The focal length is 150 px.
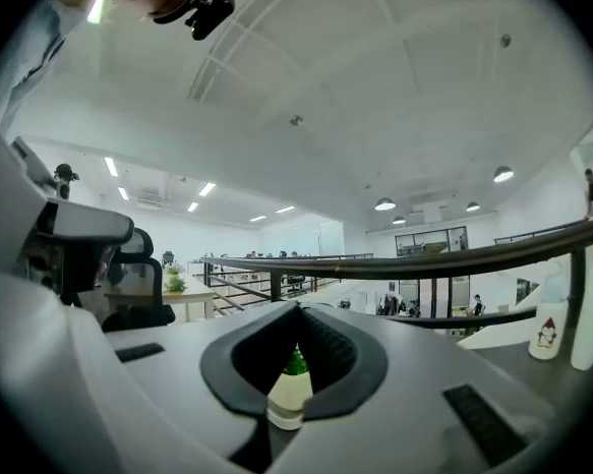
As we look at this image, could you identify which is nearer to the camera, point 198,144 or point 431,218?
point 198,144

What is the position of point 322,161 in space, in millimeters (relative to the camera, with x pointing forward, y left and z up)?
(3910, -735, 2095)

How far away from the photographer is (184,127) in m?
1.624

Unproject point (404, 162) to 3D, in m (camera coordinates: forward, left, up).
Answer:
(3.535, -3.092, 2.092)

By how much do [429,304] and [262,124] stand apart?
373.74 inches

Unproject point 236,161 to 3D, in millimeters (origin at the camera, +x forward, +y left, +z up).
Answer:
(2292, 1012, 1258)

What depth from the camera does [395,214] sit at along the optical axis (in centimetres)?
605.4

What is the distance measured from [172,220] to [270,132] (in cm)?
575.0

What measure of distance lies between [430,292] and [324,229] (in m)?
6.060

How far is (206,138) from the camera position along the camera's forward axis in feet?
6.218

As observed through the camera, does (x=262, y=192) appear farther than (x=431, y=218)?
No

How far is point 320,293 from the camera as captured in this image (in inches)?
148.90

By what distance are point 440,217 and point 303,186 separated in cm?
517.7

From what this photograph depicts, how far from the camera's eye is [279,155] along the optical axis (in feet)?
9.551

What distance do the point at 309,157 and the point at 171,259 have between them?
675.2 cm

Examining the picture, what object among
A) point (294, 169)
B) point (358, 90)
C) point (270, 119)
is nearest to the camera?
point (358, 90)

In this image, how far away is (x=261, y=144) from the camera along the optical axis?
2.599 metres

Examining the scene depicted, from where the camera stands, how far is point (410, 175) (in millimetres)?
4053

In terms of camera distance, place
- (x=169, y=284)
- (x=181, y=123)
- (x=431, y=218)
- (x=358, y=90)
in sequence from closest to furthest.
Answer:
(x=169, y=284) → (x=181, y=123) → (x=358, y=90) → (x=431, y=218)

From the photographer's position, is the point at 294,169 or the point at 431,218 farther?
the point at 431,218

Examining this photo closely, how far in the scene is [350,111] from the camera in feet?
7.559

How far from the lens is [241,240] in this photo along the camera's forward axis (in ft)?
21.880

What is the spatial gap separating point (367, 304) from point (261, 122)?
8.717 meters
